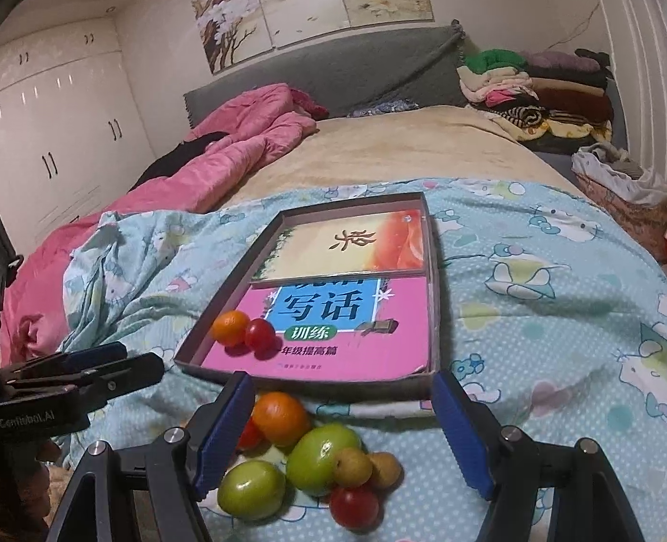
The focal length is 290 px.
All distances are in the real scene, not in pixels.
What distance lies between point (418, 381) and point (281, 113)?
5.538ft

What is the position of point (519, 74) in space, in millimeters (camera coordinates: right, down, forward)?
(971, -1093, 1071)

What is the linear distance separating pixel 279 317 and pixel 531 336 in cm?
23.9

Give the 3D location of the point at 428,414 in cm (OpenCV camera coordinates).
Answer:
(5.9, 8.8, 15.9)

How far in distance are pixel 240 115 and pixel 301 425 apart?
187.4 cm

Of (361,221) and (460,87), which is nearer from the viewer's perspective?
(361,221)

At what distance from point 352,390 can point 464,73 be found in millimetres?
2006

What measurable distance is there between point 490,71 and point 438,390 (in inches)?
68.74

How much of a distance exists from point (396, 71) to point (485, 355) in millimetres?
2006

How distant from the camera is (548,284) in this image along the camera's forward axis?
8.16 inches

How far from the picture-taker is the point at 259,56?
182.9 cm

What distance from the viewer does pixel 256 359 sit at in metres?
0.25

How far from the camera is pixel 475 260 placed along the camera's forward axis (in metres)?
0.28

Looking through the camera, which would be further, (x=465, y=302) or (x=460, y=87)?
(x=460, y=87)

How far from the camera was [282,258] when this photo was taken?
0.38 meters

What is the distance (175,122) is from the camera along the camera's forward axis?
2.20 meters

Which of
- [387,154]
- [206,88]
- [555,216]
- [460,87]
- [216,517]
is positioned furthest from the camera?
[206,88]

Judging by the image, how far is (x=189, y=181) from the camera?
26.91 inches

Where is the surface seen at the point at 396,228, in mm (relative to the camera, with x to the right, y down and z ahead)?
(79, -54, 363)

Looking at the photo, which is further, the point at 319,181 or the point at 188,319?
the point at 319,181

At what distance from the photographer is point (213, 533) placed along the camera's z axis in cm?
13.1

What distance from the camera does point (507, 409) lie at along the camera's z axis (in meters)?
0.15

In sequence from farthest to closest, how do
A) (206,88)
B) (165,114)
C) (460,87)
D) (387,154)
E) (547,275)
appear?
(165,114) → (206,88) → (460,87) → (387,154) → (547,275)
